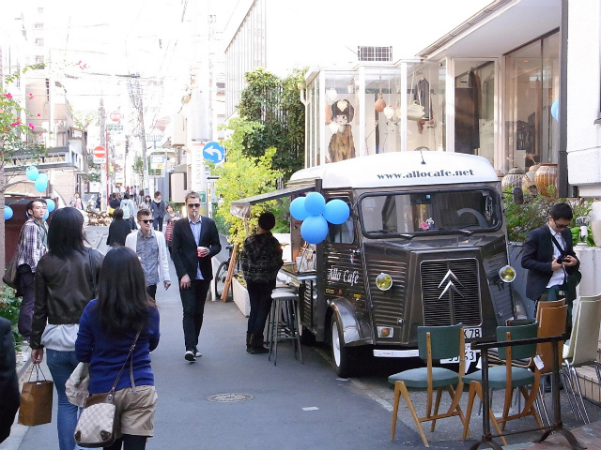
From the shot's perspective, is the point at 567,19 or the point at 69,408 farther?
the point at 567,19

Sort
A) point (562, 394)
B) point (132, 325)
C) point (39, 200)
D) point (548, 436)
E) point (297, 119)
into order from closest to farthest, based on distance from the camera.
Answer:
point (132, 325) → point (548, 436) → point (562, 394) → point (39, 200) → point (297, 119)

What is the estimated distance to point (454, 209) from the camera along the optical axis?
9.22m

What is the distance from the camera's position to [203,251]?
33.6 feet

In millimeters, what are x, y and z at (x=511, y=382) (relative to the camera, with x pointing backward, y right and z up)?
(-6383, 1742, -1308)

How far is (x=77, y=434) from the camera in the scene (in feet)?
14.5

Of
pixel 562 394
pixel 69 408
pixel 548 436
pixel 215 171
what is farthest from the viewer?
pixel 215 171

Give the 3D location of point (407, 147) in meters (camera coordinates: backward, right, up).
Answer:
(-19.22, 2.65, 1.93)

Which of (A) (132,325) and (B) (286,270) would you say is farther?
(B) (286,270)

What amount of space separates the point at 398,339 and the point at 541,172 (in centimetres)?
533

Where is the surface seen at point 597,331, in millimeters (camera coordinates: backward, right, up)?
(-7164, 2757, -989)

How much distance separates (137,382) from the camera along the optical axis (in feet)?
15.1

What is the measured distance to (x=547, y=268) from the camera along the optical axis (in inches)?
323

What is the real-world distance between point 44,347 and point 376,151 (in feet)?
50.1

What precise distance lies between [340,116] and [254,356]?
1071cm

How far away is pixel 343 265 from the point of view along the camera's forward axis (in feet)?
30.8

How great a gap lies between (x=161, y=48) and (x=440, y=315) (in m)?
37.7

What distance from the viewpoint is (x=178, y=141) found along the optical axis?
49094 mm

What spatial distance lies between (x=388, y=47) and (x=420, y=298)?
53.6 feet

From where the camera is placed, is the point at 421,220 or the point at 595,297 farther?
the point at 421,220

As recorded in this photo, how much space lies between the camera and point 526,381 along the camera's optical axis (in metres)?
6.54

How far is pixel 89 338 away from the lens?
4668 millimetres

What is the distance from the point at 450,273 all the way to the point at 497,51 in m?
10.0
